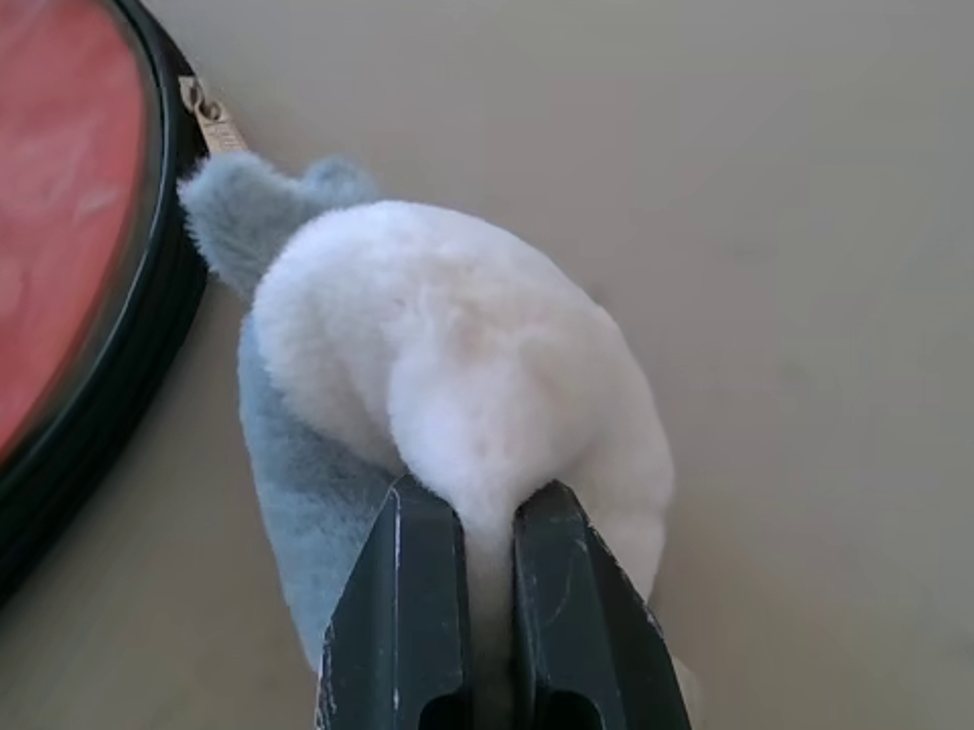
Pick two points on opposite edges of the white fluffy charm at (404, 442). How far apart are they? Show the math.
Physical size ~ 6.2 cm
Edges: (256, 480), (645, 381)
Size in the image = sqrt((645 - 256)**2 + (480 - 381)**2) = 401 px
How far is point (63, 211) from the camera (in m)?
0.173
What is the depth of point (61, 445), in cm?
15.7
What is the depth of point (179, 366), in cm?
17.6
